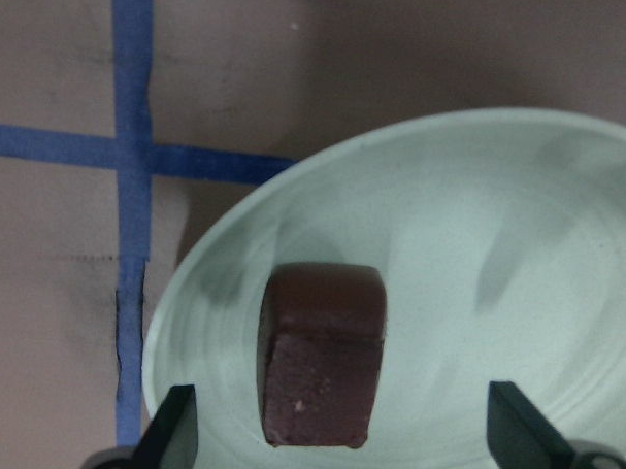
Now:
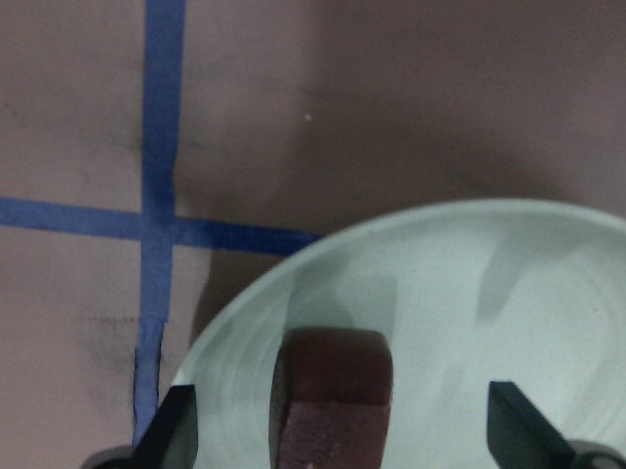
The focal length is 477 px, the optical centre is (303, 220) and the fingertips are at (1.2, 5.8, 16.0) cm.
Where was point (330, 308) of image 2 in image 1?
[321, 244]
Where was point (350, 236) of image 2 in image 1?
[340, 150]
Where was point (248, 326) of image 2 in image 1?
[233, 263]
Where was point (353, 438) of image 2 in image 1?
[343, 373]
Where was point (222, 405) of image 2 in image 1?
[209, 349]
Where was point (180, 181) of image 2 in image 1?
[157, 101]
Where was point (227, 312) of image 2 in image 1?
[205, 243]
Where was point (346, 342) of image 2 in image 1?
[336, 273]
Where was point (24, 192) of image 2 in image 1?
out of view
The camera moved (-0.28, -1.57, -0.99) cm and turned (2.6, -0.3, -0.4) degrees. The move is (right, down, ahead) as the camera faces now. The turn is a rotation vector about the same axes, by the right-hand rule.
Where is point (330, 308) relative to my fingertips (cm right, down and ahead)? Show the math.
Match in image 1: (321, 244)
Lens distortion: small
Corrected for the turn = (321, 244) rotated by (-2.6, 0.3, 0.4) degrees = (323, 266)
Disparity in y = 266 - 308 = -42 px
Pixels from centre = 266 - 220 = 46 px
Depth = (focal length · move down - pixels from centre · move ahead) / disparity = (477 · (-1.57) - 46 · (-0.99)) / (-42) = (-748.89 - (-45.54)) / (-42) = -703.35 / (-42) = 16.7 cm
Right of the camera = (x - centre x) · depth / focal length = (330 - 303) · 16.7 / 477 = 0.9 cm
Down from the camera = (y - centre y) · depth / focal length = (308 - 220) · 16.7 / 477 = 3.1 cm
From the fingertips = (right, down, depth) - fingertips = (0.9, 3.1, 16.7) - (1.2, 5.8, 16.0) = (-0.3, -2.7, 0.7) cm
Would closing now pinch that exact spot? no
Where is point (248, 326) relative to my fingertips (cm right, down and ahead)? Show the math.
Match in image 1: (233, 263)
Lens distortion: small
Corrected for the turn = (233, 263) rotated by (-2.6, 0.3, 0.4) degrees = (235, 284)
Disparity in y = 284 - 326 = -42 px
Pixels from centre = 284 - 220 = 64 px
Depth = (focal length · move down - pixels from centre · move ahead) / disparity = (477 · (-1.57) - 64 · (-0.99)) / (-42) = (-748.89 - (-63.36)) / (-42) = -685.53 / (-42) = 16.3 cm
Right of the camera = (x - centre x) · depth / focal length = (248 - 303) · 16.3 / 477 = -1.9 cm
Down from the camera = (y - centre y) · depth / focal length = (326 - 220) · 16.3 / 477 = 3.6 cm
From the fingertips = (right, down, depth) - fingertips = (-1.9, 3.6, 16.3) - (1.2, 5.8, 16.0) = (-3.1, -2.2, 0.3) cm
Would closing now pinch that exact spot? no
